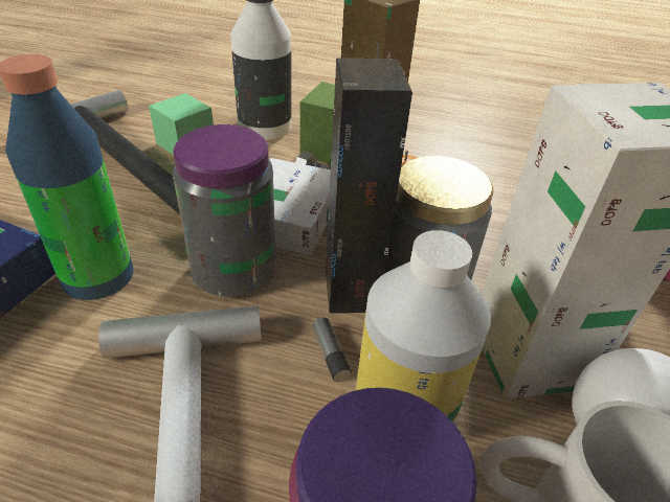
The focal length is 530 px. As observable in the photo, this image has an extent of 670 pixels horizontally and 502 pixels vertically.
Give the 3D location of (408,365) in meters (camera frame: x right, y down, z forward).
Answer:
(0.039, 0.061, 0.283)

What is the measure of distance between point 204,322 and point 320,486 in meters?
0.19

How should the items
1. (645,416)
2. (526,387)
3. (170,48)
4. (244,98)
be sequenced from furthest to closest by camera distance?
1. (170,48)
2. (244,98)
3. (526,387)
4. (645,416)

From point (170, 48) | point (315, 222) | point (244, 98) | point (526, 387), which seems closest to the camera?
point (526, 387)

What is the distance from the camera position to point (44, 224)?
374 millimetres

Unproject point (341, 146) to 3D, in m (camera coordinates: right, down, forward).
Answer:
(0.004, -0.063, 0.323)

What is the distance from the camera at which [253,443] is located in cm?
33.8

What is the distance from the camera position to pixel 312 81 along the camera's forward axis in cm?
75.1

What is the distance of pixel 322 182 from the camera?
1.657 feet

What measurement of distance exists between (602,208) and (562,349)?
0.382ft

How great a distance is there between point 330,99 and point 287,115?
77 mm

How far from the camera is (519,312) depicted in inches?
13.45

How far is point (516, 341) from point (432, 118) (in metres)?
0.41

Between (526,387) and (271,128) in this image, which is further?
(271,128)

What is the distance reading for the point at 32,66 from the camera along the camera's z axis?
32.2cm

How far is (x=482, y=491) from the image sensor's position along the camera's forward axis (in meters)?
0.32

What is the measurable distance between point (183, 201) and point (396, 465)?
237 millimetres

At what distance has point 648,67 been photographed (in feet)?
2.79

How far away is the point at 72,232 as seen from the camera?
378 mm

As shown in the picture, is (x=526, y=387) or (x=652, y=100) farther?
(x=526, y=387)

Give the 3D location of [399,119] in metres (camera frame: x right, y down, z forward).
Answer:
(0.038, -0.078, 0.314)

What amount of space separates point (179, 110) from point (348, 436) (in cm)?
44.2
